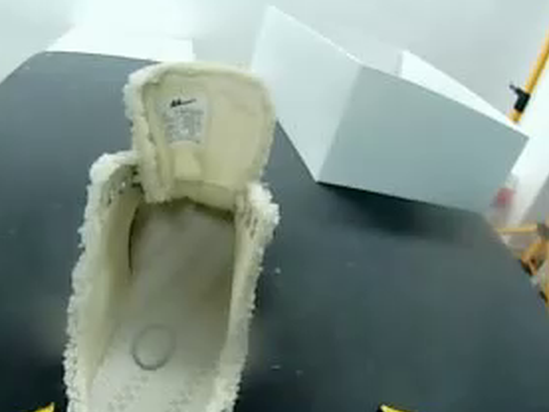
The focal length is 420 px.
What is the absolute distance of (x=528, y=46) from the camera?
151.0cm

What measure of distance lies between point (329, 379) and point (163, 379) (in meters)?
0.11

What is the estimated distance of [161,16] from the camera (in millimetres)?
1364

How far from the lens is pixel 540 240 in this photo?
184.6cm

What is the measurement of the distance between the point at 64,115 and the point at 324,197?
304 millimetres

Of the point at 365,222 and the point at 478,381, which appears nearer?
the point at 478,381

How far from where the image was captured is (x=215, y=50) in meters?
1.48

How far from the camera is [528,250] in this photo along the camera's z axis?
6.239ft

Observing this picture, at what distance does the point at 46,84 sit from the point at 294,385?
1.645 feet

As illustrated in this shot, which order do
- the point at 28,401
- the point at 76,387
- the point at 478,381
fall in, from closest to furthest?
the point at 76,387
the point at 28,401
the point at 478,381

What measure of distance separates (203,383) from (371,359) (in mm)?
128

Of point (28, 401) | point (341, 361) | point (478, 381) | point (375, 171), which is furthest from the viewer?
point (375, 171)

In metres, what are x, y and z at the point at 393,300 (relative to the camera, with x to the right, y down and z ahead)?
(0.100, 0.075, 0.334)

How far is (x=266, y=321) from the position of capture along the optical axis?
269 mm

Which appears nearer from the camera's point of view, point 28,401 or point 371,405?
point 28,401

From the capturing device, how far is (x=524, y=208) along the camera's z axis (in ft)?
6.36

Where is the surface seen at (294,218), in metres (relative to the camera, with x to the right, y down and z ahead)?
(0.018, 0.011, 0.384)

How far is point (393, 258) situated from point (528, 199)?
197.0 cm

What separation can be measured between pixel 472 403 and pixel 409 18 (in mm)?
1536

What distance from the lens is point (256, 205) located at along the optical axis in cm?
19.3

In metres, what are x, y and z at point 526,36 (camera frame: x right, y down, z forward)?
(1.112, -0.777, 1.490)

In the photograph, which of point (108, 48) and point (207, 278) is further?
point (108, 48)

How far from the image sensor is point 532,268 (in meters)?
1.96
